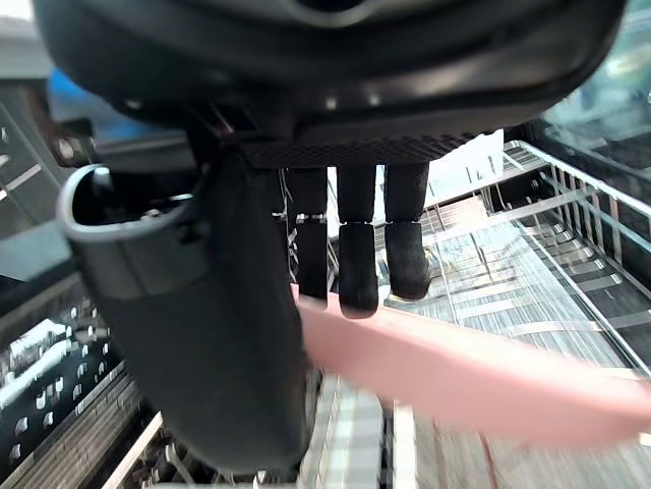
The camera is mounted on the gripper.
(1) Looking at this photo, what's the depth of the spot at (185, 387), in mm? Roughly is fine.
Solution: 61
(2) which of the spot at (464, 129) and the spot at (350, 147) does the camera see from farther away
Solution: spot at (350, 147)
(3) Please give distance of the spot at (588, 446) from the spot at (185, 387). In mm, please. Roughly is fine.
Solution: 144
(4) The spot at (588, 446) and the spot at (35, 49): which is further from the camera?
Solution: spot at (35, 49)
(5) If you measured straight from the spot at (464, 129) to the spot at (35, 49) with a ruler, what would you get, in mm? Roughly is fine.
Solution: 343
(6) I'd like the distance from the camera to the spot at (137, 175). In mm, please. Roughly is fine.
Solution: 53
